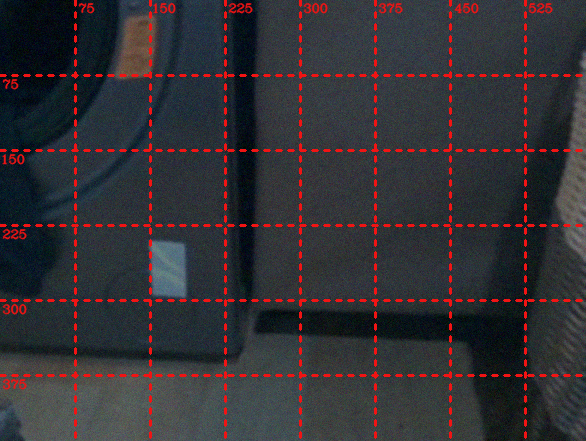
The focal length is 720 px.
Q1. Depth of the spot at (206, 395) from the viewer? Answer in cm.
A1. Its depth is about 87.3 centimeters.

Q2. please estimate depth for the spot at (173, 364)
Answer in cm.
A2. It's roughly 91.4 centimeters from the lens.

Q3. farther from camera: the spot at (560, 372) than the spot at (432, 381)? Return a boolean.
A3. False

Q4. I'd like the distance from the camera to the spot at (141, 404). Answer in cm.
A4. Somewhere near 85.3 centimeters.

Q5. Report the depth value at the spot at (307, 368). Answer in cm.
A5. 92.0 centimeters or so.

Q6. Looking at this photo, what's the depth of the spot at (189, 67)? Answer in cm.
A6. About 70.9 centimeters.

